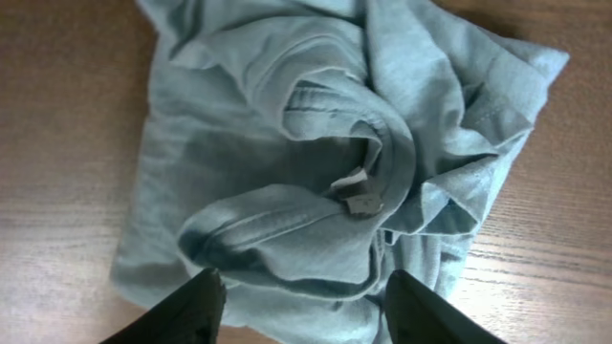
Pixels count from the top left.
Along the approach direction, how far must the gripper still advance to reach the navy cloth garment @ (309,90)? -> That'd be 83 mm.
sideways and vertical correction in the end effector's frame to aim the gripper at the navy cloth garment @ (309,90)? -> Go 3 mm to the right and 44 mm up.
